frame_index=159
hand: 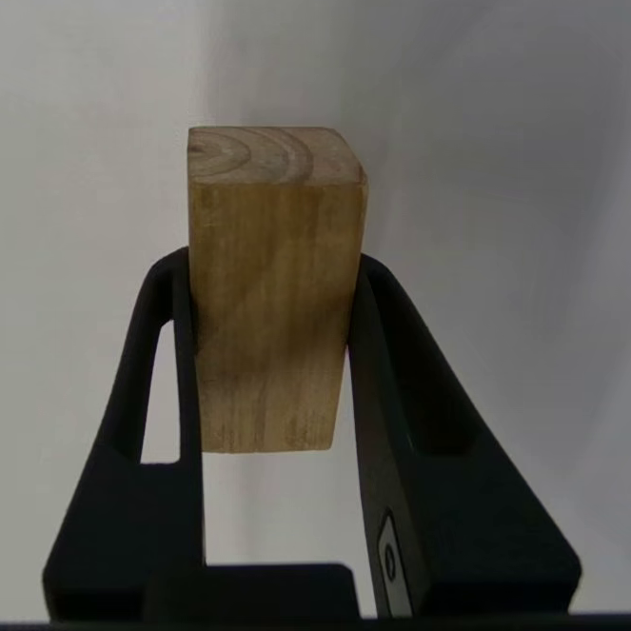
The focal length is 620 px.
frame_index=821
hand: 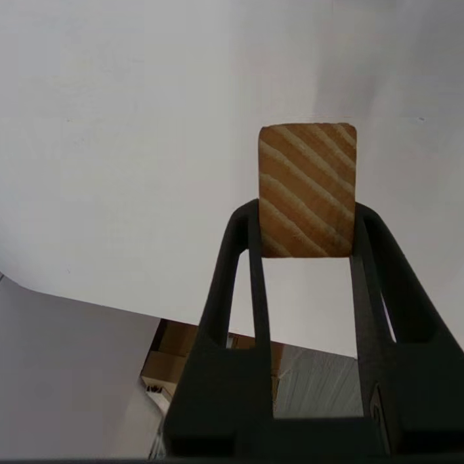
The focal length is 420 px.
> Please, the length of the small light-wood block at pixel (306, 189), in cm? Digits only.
3.5
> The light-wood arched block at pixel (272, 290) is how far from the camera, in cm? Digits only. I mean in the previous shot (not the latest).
10.8
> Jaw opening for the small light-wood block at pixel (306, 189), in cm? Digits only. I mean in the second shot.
2.5
